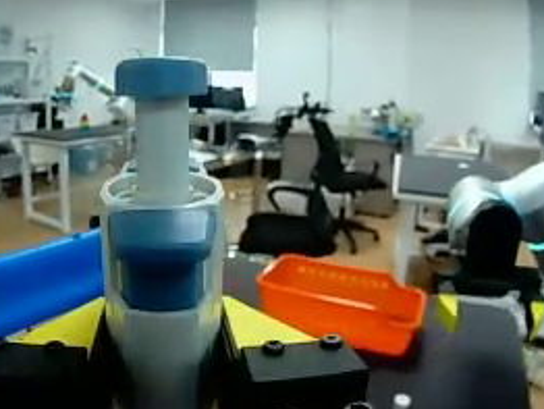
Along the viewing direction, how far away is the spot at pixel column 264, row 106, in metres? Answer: 5.803 metres
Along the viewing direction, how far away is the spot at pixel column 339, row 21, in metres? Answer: 5.198 metres
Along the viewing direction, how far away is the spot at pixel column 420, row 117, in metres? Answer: 4.864 metres
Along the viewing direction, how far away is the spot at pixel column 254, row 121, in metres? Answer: 5.854 metres
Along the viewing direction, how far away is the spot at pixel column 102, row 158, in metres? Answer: 4.969 metres
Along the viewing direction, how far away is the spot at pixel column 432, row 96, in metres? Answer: 5.039 metres
